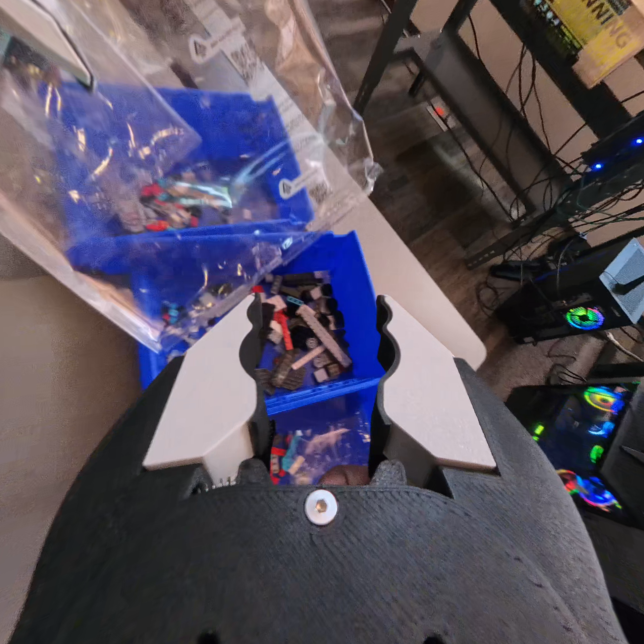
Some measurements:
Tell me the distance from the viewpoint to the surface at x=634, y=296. About 118.2 centimetres
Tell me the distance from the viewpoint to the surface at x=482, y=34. About 159.1 centimetres
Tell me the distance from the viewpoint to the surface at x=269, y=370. About 39.7 centimetres
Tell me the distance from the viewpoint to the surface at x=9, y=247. About 34.4 centimetres
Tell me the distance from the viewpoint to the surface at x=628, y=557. About 141.9 centimetres
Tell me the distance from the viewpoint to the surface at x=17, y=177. About 18.2 centimetres
